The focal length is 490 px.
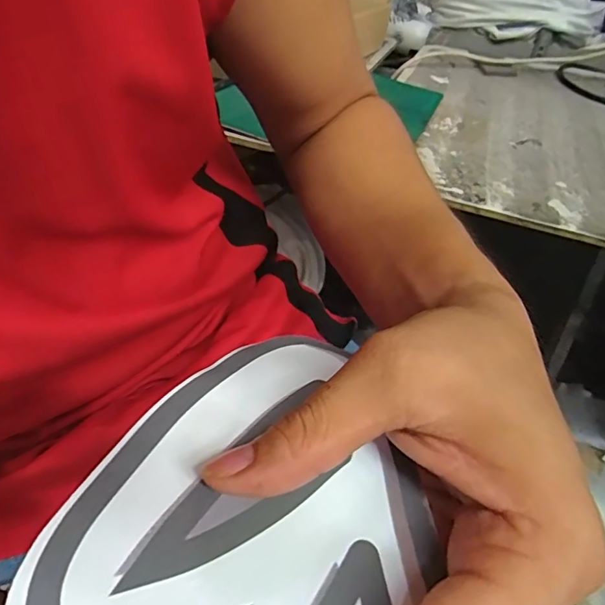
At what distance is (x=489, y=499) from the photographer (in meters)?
0.125

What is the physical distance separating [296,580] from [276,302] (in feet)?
0.881

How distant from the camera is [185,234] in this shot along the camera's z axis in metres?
0.309

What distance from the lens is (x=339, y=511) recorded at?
0.144 m

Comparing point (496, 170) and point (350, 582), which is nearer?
point (350, 582)

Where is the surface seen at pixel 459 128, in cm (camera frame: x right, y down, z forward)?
(20.5, -22.8, 64.7)

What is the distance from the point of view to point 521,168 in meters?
0.573

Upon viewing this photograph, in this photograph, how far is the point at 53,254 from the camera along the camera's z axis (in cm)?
24.4

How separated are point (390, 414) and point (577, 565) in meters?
0.052

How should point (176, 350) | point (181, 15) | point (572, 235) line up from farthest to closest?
point (572, 235), point (176, 350), point (181, 15)

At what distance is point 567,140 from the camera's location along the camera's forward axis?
2.087ft

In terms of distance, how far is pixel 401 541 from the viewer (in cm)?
14.1

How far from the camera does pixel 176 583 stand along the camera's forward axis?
0.411ft

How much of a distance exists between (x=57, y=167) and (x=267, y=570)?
0.577ft

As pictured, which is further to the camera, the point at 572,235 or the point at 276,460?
the point at 572,235

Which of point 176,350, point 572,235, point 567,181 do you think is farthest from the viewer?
point 567,181

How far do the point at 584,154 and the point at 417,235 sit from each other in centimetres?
49.2

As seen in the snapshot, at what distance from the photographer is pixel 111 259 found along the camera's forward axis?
0.890 feet

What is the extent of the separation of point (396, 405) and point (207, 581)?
0.222 feet

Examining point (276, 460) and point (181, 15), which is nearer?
point (276, 460)

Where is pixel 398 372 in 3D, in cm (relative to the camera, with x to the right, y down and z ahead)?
(2.6, 1.9, 13.7)

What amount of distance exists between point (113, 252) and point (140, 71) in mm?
109

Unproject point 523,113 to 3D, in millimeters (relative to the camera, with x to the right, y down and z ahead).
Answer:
(311, -268, 706)
